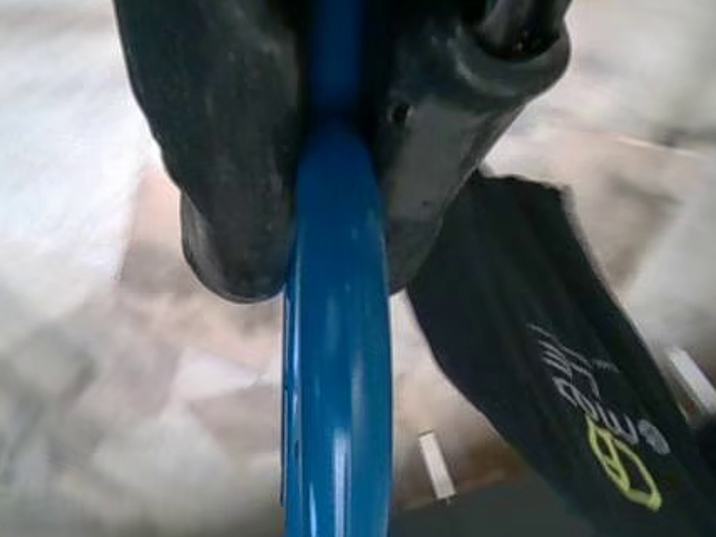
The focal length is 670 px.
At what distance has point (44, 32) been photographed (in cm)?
79.0

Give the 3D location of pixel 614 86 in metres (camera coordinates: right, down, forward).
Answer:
(0.362, -0.257, 1.009)

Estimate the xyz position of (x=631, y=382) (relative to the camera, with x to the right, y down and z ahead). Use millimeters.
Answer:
(213, 90, 535)

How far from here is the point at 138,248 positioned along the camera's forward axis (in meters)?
1.005

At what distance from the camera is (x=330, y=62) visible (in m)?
0.064

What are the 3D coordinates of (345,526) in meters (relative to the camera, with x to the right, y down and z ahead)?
(-0.001, 0.025, 0.063)

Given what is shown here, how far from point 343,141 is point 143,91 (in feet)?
0.065

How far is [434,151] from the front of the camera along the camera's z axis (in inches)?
2.79

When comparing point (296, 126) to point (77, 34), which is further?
point (77, 34)

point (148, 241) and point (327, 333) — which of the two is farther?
point (148, 241)

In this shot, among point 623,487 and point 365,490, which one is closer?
point 365,490

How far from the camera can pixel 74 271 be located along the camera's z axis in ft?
3.297

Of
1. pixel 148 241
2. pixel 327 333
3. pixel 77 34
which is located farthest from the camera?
pixel 148 241

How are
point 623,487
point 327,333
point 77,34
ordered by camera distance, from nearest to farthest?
point 327,333 → point 623,487 → point 77,34

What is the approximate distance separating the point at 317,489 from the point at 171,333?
1.126 m

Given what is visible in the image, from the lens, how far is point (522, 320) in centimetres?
49.1

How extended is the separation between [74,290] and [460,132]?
3.488 feet

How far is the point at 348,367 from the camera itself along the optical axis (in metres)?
0.062

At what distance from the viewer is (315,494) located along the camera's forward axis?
0.063 meters

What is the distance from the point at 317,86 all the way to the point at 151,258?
101.1 centimetres

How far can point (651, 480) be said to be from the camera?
1.459 feet

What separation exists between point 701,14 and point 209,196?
1065 millimetres

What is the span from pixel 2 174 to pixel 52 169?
0.220ft
